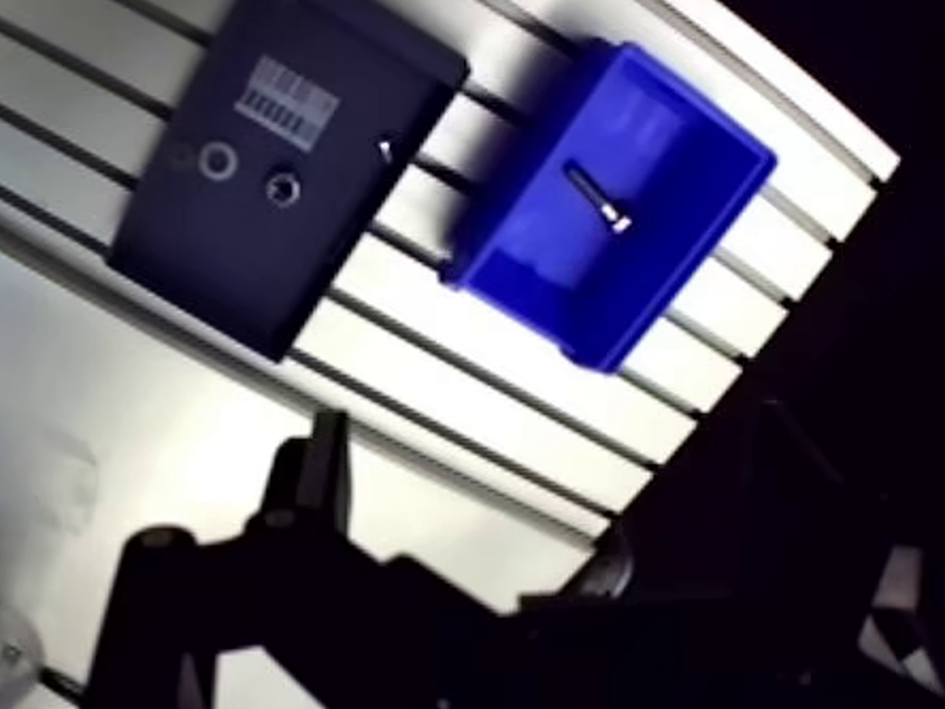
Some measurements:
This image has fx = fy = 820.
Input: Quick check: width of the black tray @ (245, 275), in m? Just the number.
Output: 0.129
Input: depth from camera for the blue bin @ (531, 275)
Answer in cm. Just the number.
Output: 48.4
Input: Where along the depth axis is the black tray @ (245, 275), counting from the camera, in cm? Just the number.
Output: 49.2
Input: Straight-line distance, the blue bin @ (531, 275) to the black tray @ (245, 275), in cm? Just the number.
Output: 17.2
